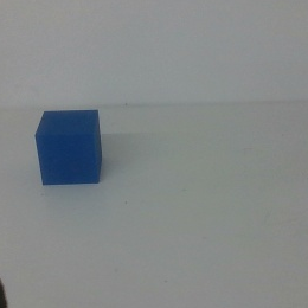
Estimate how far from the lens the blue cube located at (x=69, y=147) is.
Somewhere near 472 millimetres.
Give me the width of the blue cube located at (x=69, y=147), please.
57 millimetres or so.
